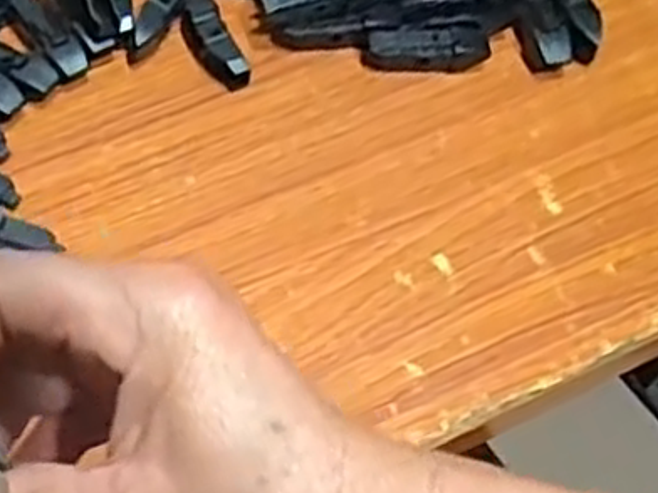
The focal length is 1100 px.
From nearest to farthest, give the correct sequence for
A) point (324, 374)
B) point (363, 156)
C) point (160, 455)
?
point (160, 455) < point (324, 374) < point (363, 156)

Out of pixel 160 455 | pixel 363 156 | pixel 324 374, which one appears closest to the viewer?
pixel 160 455

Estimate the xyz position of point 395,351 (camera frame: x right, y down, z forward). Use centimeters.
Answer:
(2.5, 4.0, 42.8)

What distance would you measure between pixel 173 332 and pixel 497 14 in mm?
314

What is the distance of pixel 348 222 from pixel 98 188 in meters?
0.104

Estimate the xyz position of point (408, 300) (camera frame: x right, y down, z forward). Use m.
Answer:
(0.030, 0.022, 0.440)

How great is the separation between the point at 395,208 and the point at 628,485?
2.325ft

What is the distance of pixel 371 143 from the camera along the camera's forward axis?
477 mm

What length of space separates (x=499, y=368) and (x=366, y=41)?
0.160m

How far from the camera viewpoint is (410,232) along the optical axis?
45.6cm

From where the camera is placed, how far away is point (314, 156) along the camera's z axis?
47.0 cm

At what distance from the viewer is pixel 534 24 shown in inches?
20.03

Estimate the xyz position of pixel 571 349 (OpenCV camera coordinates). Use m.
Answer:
(0.091, 0.040, 0.435)

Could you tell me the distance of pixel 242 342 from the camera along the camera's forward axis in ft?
0.830

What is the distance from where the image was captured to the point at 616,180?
47.8 cm

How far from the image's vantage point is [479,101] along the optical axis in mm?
498

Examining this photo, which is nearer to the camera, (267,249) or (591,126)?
(267,249)

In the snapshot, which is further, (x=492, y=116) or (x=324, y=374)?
(x=492, y=116)

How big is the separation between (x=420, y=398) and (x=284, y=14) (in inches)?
7.30

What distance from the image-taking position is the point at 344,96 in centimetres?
48.8

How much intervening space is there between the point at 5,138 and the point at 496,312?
0.215 m

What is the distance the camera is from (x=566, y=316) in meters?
0.443
